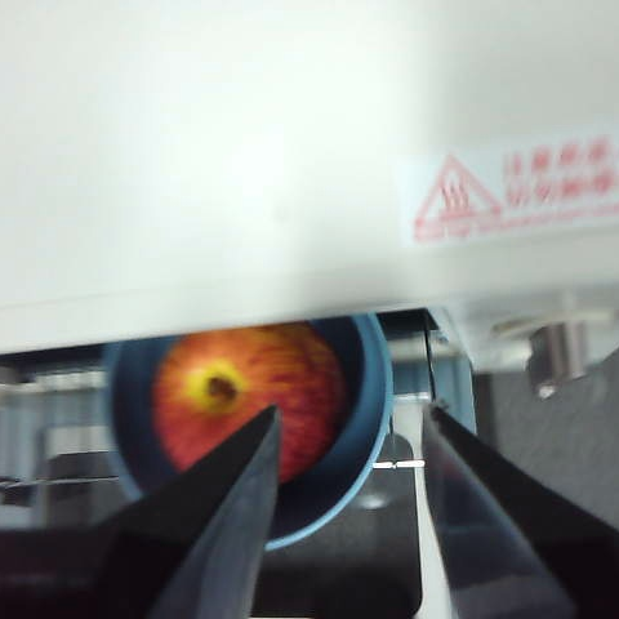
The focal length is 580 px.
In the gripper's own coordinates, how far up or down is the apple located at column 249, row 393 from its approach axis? You'd move 3.8 cm down.
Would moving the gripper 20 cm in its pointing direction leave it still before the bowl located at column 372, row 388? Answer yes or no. No
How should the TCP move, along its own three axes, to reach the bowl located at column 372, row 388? Shift 0.7 cm right, 4.4 cm down and 9.3 cm forward.
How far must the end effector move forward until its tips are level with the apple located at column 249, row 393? 7.9 cm more.
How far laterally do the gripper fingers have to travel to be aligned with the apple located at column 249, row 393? Just about 4.0 cm left.
